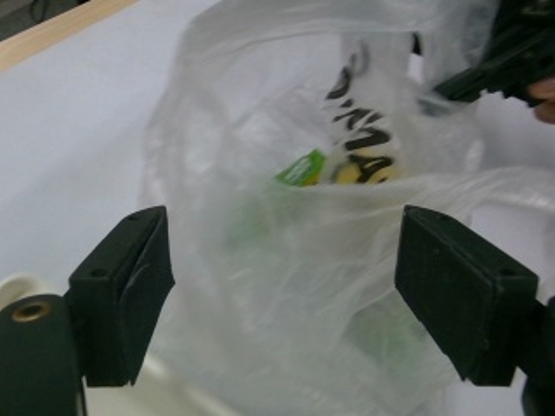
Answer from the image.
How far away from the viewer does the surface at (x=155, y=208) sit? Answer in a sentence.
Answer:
The distance between the lens and the surface at (x=155, y=208) is 9.9 cm.
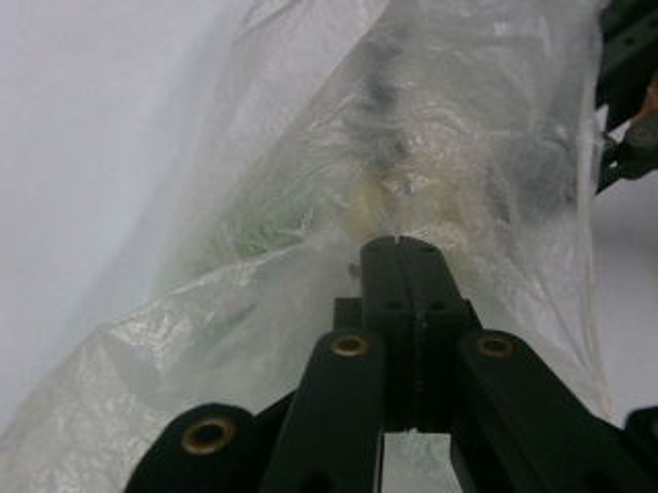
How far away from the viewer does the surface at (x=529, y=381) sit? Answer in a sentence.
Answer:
The distance between the lens and the surface at (x=529, y=381) is 6.2 cm.
